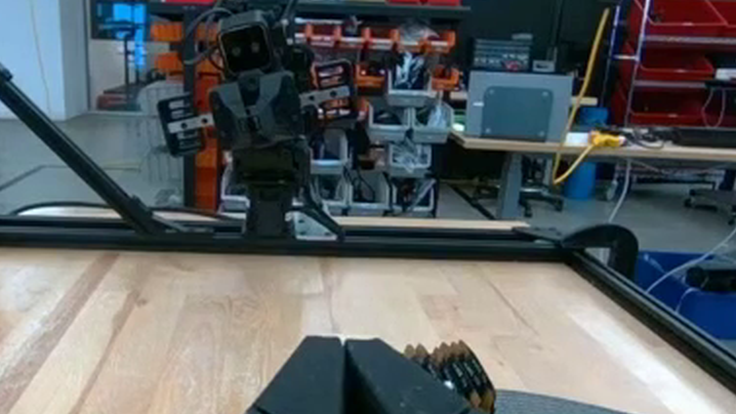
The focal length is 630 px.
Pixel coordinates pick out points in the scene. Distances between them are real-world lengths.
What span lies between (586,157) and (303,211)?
5.636 feet

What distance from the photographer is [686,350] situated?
1.910ft

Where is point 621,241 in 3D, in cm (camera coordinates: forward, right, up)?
(80.8, 29.8, -4.2)

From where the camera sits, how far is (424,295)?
2.176 feet

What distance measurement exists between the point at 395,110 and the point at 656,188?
3.049 meters

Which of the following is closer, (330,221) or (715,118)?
(330,221)

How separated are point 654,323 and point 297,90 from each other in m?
0.399

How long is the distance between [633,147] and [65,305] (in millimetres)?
2111

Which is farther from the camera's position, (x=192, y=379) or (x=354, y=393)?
(x=192, y=379)

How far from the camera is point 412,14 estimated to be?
2162mm

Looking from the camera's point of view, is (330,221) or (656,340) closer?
(656,340)

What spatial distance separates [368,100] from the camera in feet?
7.206

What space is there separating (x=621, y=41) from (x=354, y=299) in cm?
372.6

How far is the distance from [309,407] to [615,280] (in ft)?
2.250

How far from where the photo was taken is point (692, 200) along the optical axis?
167.11 inches

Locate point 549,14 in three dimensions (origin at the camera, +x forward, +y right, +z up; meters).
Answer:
(3.787, 0.989, 1.064)

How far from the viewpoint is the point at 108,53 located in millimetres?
4466

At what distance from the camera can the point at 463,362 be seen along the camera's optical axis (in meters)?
0.349

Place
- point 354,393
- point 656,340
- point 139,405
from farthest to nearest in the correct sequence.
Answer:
point 656,340, point 139,405, point 354,393

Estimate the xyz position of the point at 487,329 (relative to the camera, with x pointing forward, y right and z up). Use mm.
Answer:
(598, 106, -112)

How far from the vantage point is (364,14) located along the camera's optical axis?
7.058 feet

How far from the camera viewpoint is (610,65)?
388.1cm

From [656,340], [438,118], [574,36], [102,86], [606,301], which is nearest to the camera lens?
[656,340]
